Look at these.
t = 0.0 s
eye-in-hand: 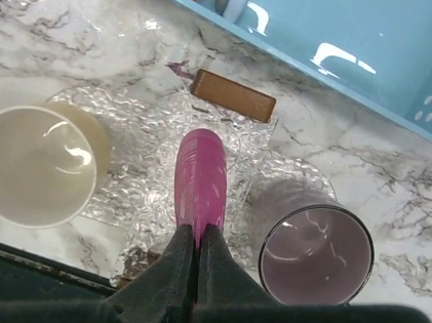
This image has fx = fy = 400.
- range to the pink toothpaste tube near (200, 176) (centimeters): 17.2
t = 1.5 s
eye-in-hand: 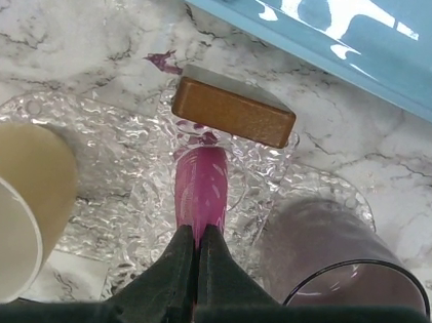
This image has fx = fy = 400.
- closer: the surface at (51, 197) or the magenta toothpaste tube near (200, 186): magenta toothpaste tube near (200, 186)
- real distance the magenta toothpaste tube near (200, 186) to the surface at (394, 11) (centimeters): 18.4
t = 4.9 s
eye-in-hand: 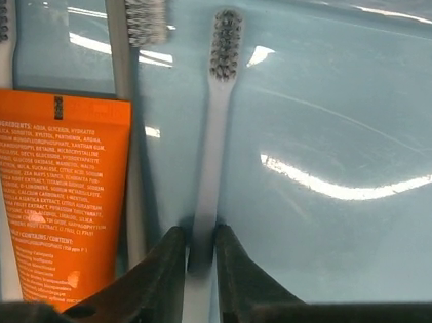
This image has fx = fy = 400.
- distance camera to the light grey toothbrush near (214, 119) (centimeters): 13.2
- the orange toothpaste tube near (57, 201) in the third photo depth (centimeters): 12.8
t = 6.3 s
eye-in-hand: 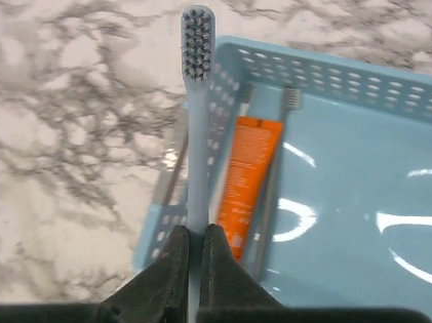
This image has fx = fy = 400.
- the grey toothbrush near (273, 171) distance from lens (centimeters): 36.6
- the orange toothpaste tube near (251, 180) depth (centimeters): 35.9
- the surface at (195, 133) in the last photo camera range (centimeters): 12.8
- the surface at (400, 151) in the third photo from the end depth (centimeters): 28.5
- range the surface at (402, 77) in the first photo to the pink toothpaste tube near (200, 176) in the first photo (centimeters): 27.1
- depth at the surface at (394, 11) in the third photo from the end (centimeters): 25.4
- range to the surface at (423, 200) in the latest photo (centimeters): 33.3
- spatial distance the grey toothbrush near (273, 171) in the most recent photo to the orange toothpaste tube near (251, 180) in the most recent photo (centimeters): 2.3
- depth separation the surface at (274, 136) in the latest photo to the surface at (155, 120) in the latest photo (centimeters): 6.2
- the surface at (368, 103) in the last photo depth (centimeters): 34.4
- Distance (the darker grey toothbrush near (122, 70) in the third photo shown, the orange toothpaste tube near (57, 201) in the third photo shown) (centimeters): 4.6
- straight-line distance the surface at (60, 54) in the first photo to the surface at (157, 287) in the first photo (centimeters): 30.5
